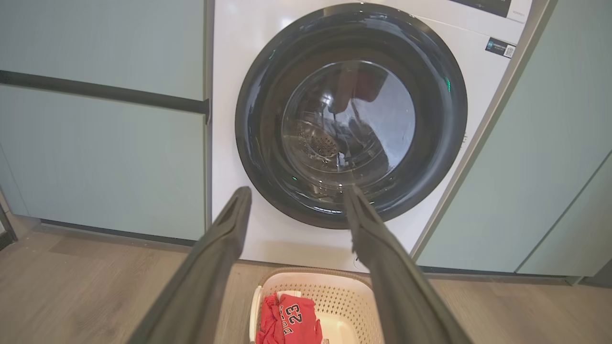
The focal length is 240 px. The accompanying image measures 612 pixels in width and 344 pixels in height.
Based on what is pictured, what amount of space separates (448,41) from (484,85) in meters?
0.13

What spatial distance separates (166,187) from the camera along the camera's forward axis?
0.60m

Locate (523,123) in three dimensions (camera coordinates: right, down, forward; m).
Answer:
(0.518, -0.103, 0.537)

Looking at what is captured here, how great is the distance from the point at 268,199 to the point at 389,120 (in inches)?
13.23

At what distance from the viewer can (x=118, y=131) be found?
52.3 cm

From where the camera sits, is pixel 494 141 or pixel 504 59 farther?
pixel 494 141

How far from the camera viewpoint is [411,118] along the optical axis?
514 millimetres

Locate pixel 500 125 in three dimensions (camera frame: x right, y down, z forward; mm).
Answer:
(458, -96, 537)

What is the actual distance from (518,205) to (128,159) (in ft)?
3.47

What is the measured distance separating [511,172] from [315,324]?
0.62m

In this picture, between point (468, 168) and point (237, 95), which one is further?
point (468, 168)

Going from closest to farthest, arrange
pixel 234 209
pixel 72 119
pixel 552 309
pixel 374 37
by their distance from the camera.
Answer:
pixel 234 209
pixel 374 37
pixel 72 119
pixel 552 309

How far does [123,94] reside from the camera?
484mm

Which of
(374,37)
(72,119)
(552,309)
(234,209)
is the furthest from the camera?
(552,309)

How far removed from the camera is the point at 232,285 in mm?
674

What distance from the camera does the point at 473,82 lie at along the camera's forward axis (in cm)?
48.3

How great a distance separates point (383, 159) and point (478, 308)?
64.9cm

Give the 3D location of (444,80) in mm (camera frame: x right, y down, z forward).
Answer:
(272, -166, 451)

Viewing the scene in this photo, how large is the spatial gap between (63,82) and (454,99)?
0.81 metres

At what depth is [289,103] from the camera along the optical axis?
0.51m

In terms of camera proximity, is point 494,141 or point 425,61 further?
point 494,141

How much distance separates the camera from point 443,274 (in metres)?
0.83

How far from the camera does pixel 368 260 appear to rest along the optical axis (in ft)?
0.27
